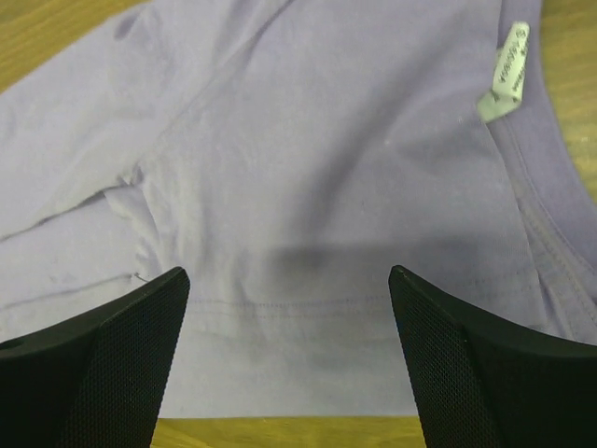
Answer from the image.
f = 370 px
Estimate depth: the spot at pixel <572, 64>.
about 0.138 m
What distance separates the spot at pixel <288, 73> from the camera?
about 0.186 m
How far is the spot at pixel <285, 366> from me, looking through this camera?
about 0.207 m
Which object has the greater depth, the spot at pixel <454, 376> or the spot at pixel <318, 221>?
the spot at pixel <318, 221>
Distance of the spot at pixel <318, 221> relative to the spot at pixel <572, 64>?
about 0.123 m
